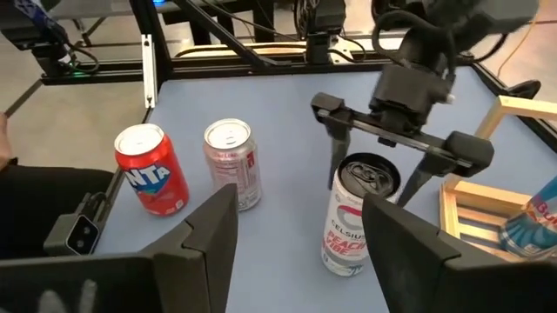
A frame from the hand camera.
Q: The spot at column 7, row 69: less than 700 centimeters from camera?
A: yes
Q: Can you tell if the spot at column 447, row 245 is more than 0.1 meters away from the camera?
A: no
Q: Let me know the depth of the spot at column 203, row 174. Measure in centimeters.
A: ~46.8 centimeters
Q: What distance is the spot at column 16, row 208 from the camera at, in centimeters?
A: ~59.4 centimeters
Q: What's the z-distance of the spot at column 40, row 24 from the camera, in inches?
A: ~24.8 inches
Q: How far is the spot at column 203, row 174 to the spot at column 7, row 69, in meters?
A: ~3.715 meters
